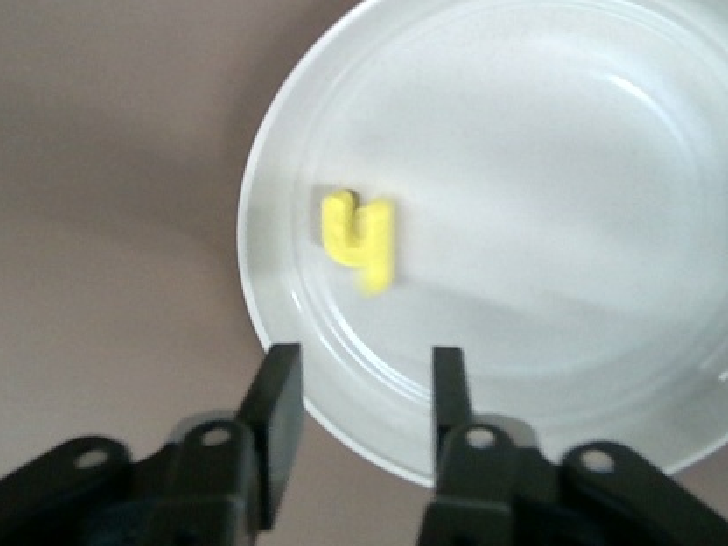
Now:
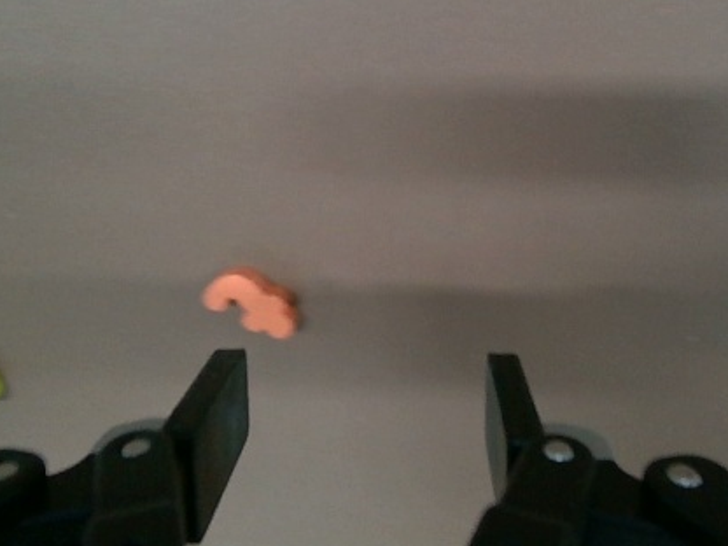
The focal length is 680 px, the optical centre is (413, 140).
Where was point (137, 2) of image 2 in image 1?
out of view
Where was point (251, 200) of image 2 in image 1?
out of view
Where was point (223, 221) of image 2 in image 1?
out of view
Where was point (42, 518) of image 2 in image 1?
on the gripper
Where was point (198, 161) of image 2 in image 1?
out of view
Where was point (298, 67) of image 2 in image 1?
out of view
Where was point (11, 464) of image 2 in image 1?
on the gripper
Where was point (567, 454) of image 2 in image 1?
on the gripper
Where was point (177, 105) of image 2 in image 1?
out of view
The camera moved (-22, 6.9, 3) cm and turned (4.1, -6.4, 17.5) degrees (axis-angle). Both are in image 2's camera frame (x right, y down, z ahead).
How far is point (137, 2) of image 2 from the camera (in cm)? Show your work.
Match in image 1: out of view, so can't triangulate
Estimated depth ≈ 21.5 cm
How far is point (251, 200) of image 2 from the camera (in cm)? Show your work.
Match in image 1: out of view, so can't triangulate
Estimated depth ≈ 22.8 cm
